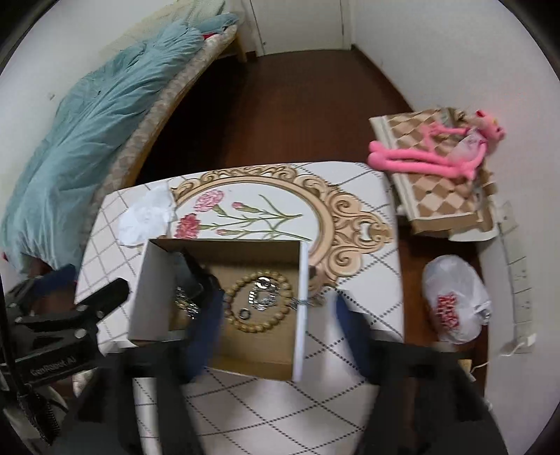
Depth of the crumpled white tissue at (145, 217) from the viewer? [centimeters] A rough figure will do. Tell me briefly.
Roughly 31 cm.
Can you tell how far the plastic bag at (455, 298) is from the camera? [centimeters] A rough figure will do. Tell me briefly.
41 cm, roughly.
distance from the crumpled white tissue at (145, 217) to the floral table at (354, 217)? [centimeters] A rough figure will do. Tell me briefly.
About 32 cm, straight-line.
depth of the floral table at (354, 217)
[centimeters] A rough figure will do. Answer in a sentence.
The camera is 26 cm from the floral table at (354, 217).
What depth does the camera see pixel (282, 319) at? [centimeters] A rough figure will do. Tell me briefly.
22 cm.
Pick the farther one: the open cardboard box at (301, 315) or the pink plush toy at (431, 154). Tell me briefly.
The pink plush toy, by depth.
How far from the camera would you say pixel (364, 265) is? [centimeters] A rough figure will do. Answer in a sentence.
Pixel (364, 265) sits about 23 cm away.
